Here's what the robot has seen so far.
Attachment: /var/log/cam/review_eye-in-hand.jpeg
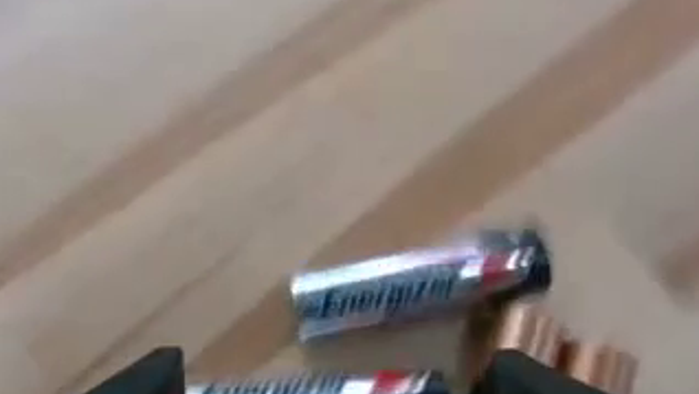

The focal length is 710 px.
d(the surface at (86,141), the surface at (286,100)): 0.04 m
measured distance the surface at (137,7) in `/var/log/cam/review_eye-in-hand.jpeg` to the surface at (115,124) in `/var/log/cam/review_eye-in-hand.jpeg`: 0.03 m
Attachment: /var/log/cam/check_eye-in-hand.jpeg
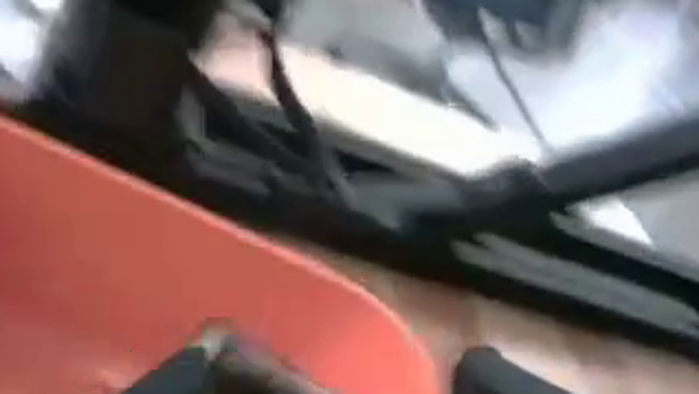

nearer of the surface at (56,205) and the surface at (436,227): the surface at (56,205)
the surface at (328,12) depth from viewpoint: 2.83 m
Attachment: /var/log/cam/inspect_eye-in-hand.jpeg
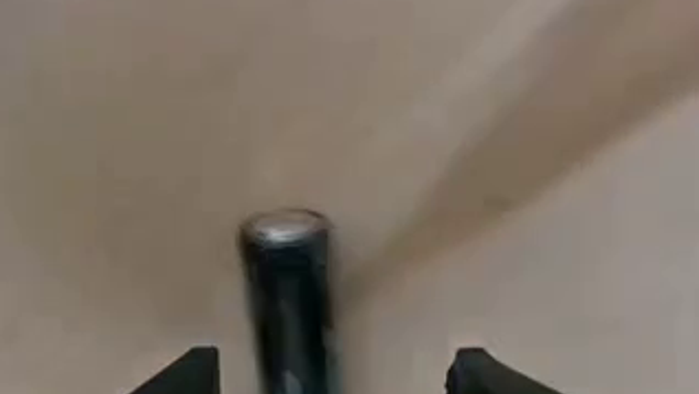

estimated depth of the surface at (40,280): 0.11 m
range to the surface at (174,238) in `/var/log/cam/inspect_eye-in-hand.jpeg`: 0.11 m
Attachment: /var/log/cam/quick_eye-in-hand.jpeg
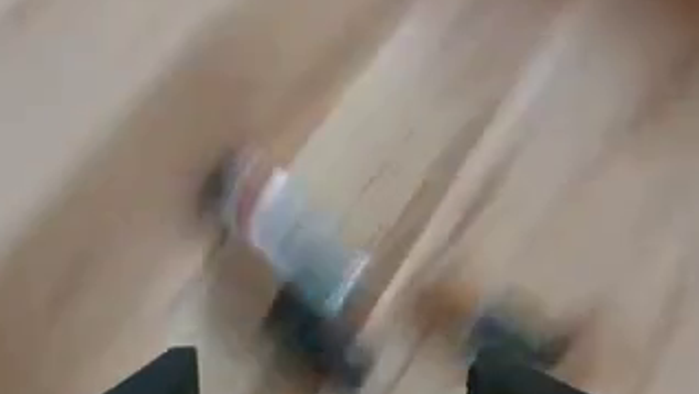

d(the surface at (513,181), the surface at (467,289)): 0.05 m
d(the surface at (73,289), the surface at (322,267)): 0.07 m
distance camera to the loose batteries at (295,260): 0.21 m
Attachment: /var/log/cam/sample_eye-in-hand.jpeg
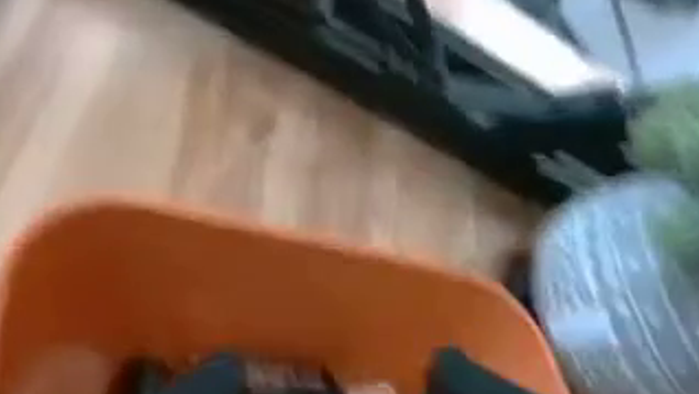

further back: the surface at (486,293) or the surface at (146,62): the surface at (146,62)
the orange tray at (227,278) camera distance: 0.19 m
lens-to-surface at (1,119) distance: 0.22 m
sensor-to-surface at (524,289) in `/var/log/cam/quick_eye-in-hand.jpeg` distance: 0.24 m
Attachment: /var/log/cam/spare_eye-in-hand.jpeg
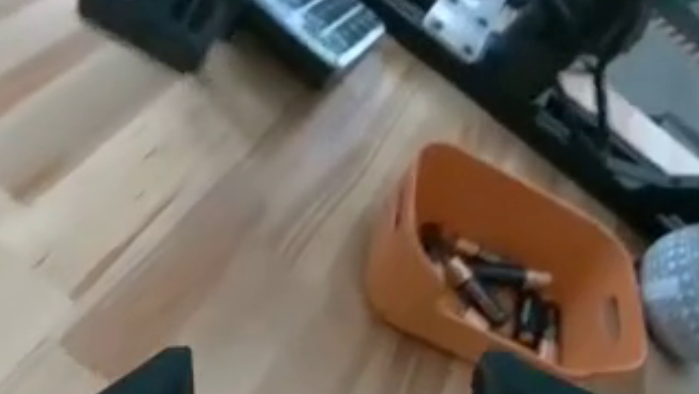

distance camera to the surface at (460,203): 0.44 m
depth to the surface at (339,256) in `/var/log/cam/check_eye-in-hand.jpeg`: 0.31 m
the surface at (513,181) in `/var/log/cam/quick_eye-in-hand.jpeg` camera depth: 0.25 m
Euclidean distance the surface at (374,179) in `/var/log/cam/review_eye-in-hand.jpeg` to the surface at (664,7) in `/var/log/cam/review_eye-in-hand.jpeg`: 0.08 m
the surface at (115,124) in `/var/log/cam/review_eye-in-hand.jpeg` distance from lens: 0.15 m
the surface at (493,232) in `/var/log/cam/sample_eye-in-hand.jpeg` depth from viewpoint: 0.34 m
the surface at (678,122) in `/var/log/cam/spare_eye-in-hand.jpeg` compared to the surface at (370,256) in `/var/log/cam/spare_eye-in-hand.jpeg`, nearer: the surface at (370,256) in `/var/log/cam/spare_eye-in-hand.jpeg`
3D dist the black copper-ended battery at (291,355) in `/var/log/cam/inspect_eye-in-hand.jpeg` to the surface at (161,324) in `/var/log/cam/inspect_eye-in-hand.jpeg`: 0.02 m
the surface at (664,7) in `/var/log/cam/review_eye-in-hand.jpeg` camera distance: 0.17 m
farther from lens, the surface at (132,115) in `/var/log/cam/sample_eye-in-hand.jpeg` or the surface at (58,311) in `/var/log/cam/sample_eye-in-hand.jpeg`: the surface at (132,115) in `/var/log/cam/sample_eye-in-hand.jpeg`
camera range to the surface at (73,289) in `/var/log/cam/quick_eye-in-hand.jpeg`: 0.17 m
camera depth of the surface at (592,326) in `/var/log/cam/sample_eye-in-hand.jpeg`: 0.27 m
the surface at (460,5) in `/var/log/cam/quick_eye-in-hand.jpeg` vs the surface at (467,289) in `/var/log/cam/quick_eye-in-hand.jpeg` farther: the surface at (460,5) in `/var/log/cam/quick_eye-in-hand.jpeg`
